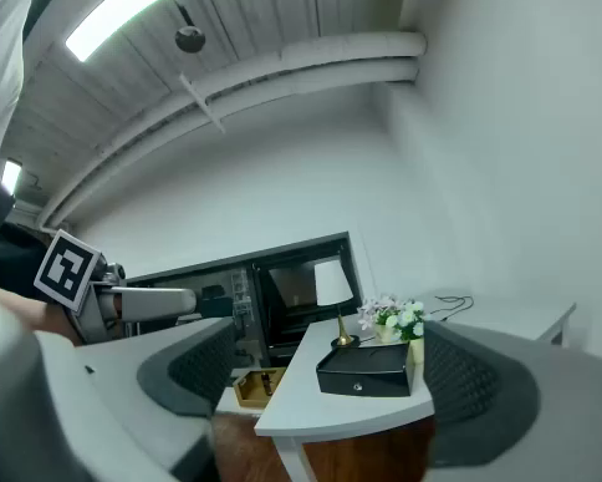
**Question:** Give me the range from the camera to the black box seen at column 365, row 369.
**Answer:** 0.395 metres

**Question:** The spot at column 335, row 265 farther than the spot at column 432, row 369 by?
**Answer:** 0.702 metres

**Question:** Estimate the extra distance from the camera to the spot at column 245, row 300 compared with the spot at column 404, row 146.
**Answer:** 0.575 metres

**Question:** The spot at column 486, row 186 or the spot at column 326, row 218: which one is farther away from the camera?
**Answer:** the spot at column 326, row 218

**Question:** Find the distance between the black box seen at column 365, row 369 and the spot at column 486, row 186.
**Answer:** 1.116 metres

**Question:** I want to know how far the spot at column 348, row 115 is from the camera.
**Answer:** 1.514 metres

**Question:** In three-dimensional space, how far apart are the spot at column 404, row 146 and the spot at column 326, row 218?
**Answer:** 0.829 metres

